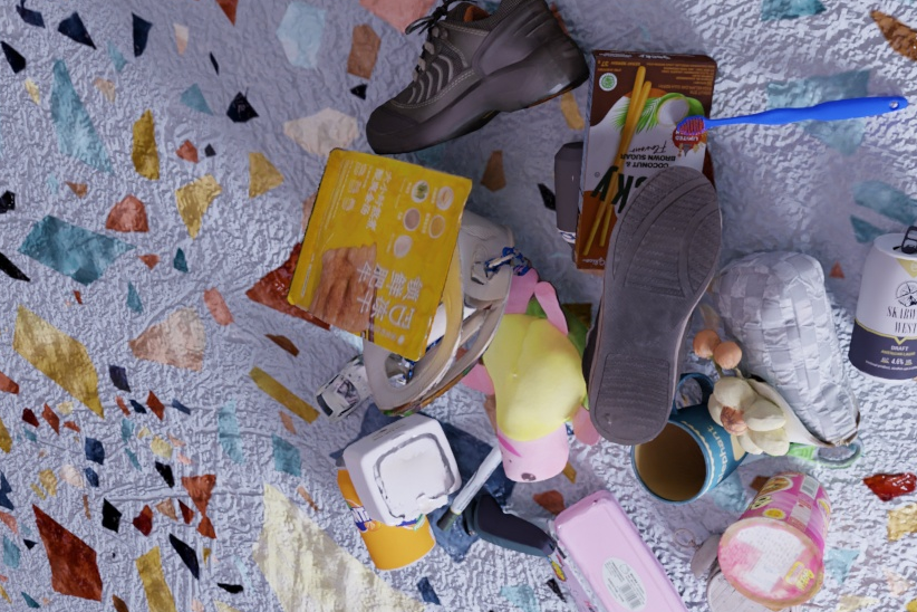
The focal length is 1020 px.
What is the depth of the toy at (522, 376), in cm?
102.9
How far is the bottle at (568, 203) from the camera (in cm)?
94.9
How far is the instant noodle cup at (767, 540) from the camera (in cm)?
96.5
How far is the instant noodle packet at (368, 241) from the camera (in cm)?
94.0
